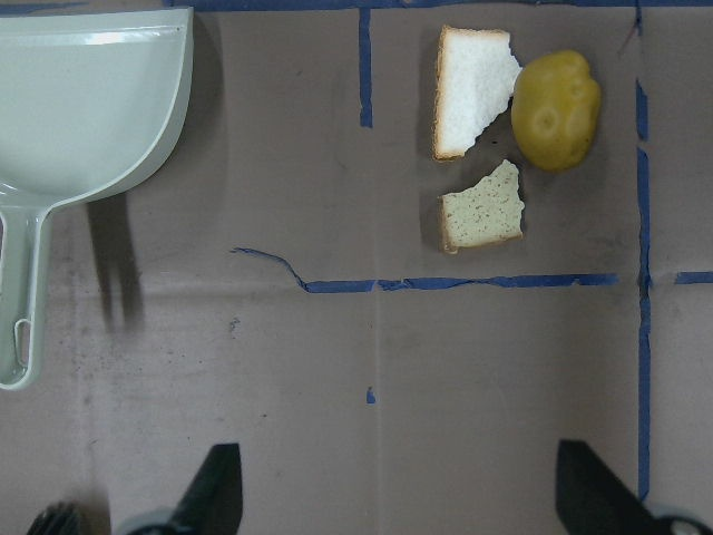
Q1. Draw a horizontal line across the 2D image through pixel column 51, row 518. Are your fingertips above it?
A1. yes

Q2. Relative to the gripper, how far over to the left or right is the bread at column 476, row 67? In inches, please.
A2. 3.3 in to the right

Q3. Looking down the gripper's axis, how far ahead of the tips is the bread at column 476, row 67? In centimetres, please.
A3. 28.5 cm

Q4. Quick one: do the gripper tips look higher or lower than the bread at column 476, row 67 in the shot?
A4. lower

